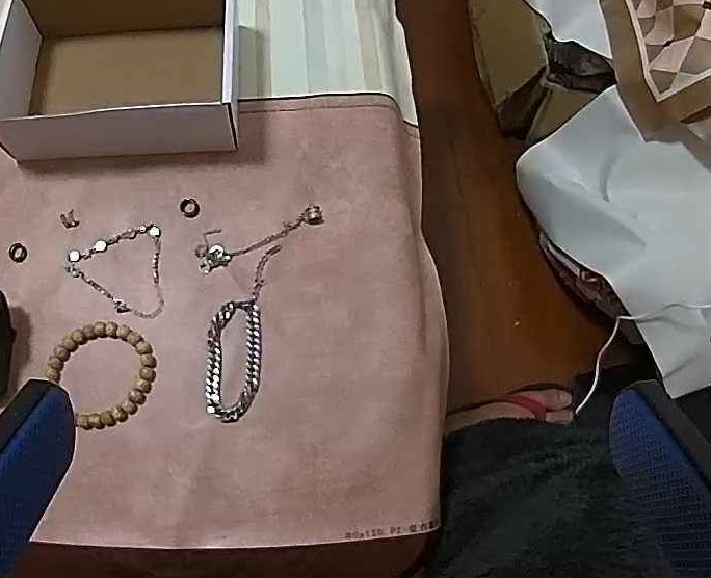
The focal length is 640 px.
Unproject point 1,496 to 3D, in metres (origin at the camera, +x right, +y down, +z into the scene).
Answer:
(-0.052, 0.033, 0.083)

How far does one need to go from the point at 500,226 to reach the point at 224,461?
2.131 ft

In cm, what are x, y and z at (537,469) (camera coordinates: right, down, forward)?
(12.8, 13.0, 42.9)

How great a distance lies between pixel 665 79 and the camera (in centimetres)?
71.0

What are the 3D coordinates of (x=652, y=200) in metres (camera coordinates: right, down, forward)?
(0.388, -0.107, 0.769)

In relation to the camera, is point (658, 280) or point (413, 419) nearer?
point (413, 419)

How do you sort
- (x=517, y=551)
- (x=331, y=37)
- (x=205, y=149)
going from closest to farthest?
(x=517, y=551), (x=205, y=149), (x=331, y=37)

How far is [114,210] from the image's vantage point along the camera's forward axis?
1.448 feet

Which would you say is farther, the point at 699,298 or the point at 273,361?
the point at 699,298

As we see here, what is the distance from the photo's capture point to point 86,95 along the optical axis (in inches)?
18.08

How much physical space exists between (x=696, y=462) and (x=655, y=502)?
0.050ft

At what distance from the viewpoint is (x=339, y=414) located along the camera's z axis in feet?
1.387

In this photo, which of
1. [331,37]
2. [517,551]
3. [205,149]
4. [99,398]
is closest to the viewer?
[517,551]

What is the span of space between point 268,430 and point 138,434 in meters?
0.088

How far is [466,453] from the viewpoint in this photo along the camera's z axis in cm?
53.0

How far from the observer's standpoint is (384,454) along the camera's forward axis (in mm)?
419

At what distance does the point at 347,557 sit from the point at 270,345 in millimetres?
153

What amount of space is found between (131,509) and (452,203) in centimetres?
68.5

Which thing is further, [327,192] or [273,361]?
[327,192]

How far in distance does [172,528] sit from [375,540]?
0.133 metres

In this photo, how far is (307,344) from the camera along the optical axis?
0.432 metres

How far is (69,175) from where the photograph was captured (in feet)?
1.459

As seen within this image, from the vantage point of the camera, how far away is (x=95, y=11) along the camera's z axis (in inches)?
17.59
